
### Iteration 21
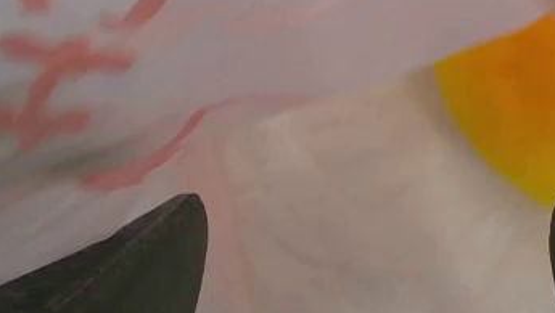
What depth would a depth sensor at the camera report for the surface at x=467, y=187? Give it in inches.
Depth: 8.1 inches.

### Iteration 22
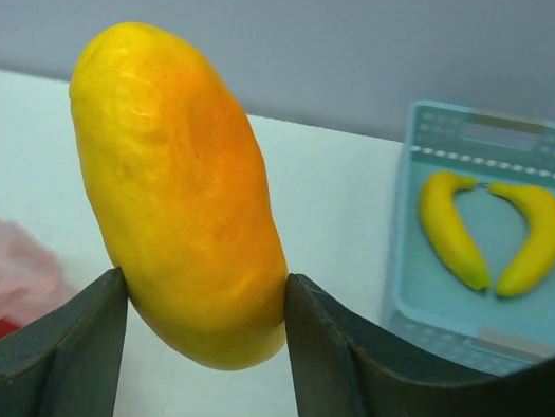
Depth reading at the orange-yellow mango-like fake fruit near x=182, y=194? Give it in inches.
The camera is 4.7 inches from the orange-yellow mango-like fake fruit near x=182, y=194.
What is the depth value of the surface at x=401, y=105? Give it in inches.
The depth is 24.0 inches.
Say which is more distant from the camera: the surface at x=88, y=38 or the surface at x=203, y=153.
The surface at x=88, y=38, it's more distant.
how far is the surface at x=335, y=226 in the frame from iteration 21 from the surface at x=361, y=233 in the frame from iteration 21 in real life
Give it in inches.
roughly 0.3 inches
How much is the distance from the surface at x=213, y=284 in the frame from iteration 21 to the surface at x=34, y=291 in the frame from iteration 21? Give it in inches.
Somewhere around 4.8 inches.
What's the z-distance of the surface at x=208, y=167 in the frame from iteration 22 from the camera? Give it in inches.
Around 4.9 inches.
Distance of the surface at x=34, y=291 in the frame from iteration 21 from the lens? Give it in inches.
The surface at x=34, y=291 in the frame from iteration 21 sits about 3.8 inches away.
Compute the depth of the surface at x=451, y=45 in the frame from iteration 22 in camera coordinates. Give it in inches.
It's roughly 21.5 inches from the lens.
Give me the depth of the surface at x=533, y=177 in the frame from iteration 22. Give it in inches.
The camera is 23.3 inches from the surface at x=533, y=177 in the frame from iteration 22.
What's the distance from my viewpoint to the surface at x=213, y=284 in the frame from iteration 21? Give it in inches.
Roughly 8.5 inches.
